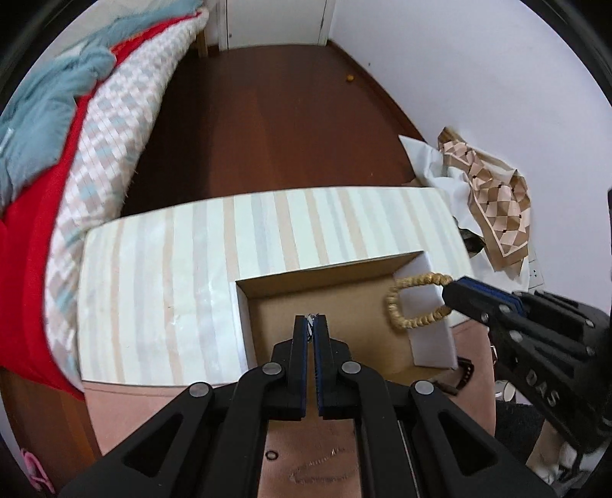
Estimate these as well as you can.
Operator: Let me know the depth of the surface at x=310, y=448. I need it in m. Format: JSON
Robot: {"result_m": 0.193}
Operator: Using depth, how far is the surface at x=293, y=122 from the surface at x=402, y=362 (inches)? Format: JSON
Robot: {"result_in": 43.0}
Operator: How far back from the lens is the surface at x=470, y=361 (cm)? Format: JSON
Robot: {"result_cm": 22.9}
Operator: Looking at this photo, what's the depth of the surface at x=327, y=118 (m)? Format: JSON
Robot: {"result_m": 1.026}
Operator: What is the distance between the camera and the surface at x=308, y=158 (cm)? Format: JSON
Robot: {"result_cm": 91.2}
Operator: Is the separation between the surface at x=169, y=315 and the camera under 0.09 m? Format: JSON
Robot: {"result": false}
